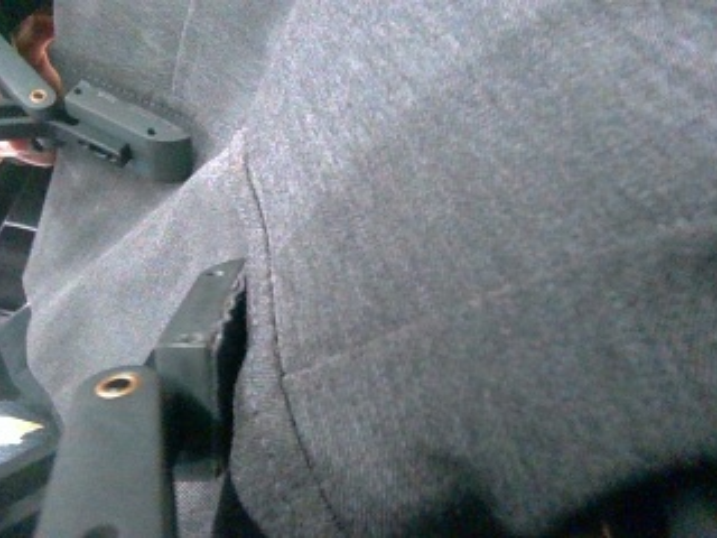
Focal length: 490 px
- Is point (393, 444) nearer the camera than point (124, 178), or is it the reverse? Tell me briefly.
- Point (393, 444), by the look of it.
- How much more distant than point (238, 436) is point (137, 196)? [cm] Tell me briefly.
- My estimate is 9.7 cm.
- Depth estimate for point (455, 471), please. [cm] Tell me briefly.
- It's roughly 6.8 cm from the lens.
- For this image, is point (348, 440) less than 4 cm away from the camera?
- No
- From the viewpoint of this shot, is point (415, 427) under 10 cm away?
- Yes
